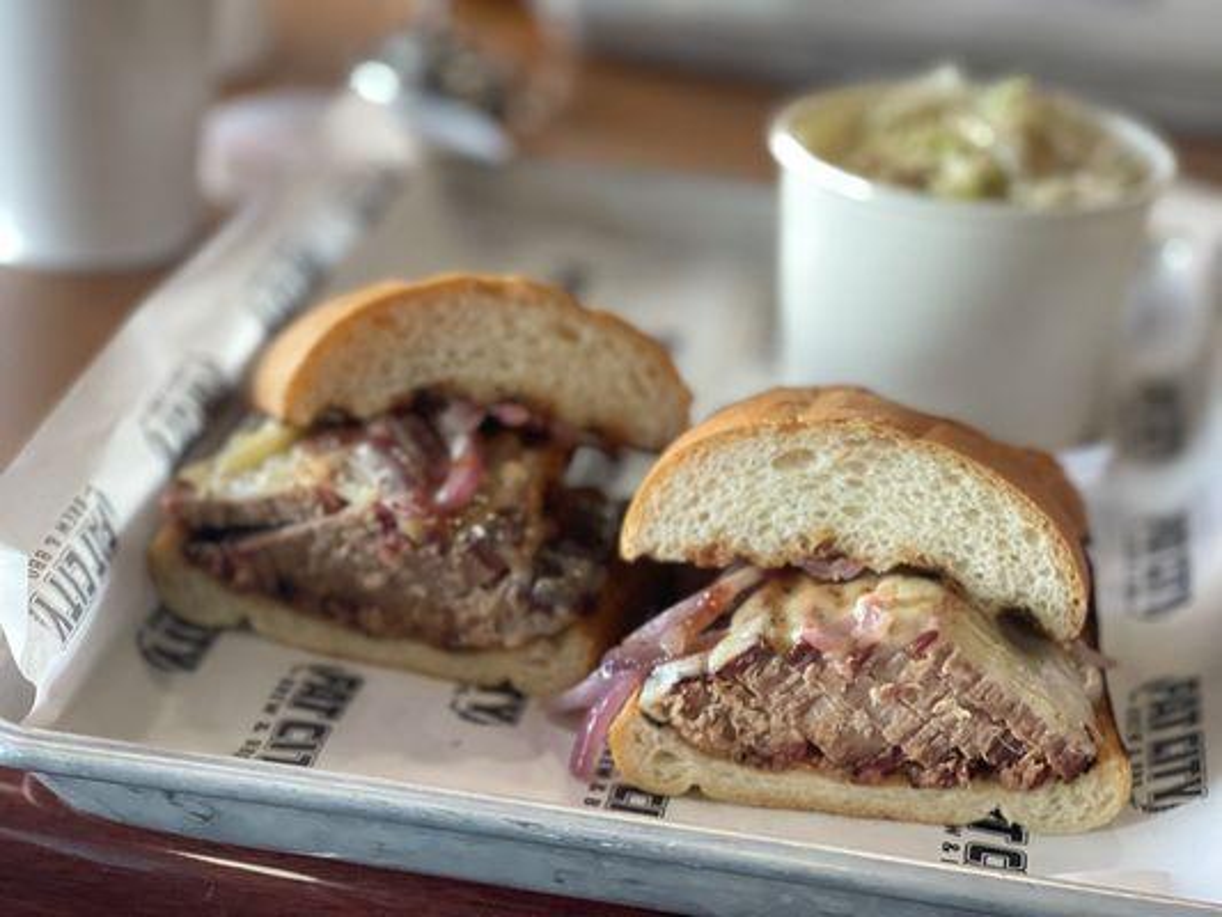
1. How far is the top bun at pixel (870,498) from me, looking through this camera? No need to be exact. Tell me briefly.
59 cm.
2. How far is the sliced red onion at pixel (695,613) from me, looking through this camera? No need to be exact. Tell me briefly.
60 cm.
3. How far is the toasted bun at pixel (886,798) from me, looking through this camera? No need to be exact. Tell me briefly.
58 cm.
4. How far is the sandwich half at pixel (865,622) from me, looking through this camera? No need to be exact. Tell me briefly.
58 cm.
